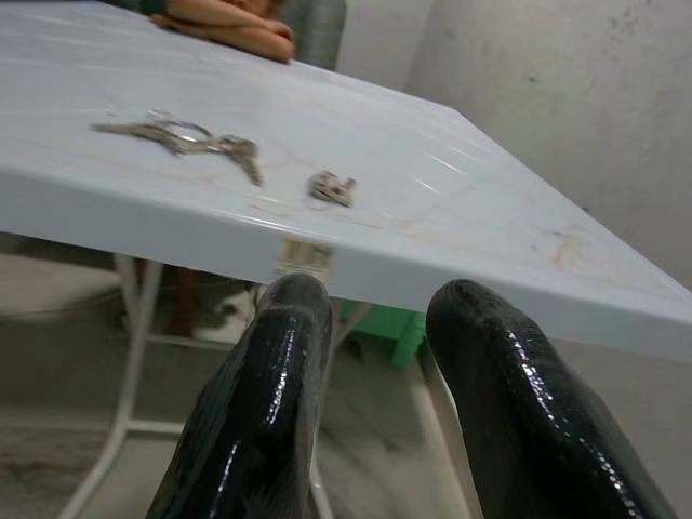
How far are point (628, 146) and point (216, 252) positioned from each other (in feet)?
2.770

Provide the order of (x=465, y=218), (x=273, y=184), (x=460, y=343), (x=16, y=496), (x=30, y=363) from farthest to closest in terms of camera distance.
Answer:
(x=30, y=363), (x=16, y=496), (x=465, y=218), (x=273, y=184), (x=460, y=343)

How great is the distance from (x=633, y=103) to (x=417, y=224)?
0.743m

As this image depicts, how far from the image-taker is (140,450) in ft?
2.758

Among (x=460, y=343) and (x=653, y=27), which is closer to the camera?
(x=460, y=343)

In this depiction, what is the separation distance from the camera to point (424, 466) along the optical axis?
1006 mm

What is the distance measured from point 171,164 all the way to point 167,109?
0.120 m

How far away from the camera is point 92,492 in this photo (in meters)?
0.731

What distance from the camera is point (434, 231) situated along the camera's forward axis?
33.0 centimetres

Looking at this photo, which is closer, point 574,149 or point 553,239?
point 553,239

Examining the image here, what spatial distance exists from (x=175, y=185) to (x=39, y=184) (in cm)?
6.6

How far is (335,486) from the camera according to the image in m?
0.890

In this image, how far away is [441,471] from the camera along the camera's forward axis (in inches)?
39.84

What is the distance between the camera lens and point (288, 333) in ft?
0.230

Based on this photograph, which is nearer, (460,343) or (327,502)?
(460,343)

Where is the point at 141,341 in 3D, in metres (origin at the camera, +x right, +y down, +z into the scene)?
(-0.357, 0.140, 0.736)

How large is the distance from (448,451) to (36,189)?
3.491 ft

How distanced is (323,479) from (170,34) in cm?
89.6

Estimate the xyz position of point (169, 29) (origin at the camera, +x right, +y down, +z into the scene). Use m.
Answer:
(-0.342, -0.422, 0.810)

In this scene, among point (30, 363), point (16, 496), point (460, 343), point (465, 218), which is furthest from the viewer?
point (30, 363)

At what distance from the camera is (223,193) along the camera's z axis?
270mm

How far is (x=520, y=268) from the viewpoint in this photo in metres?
0.330

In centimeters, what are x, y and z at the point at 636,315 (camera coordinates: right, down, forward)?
(22.2, 4.5, 34.6)
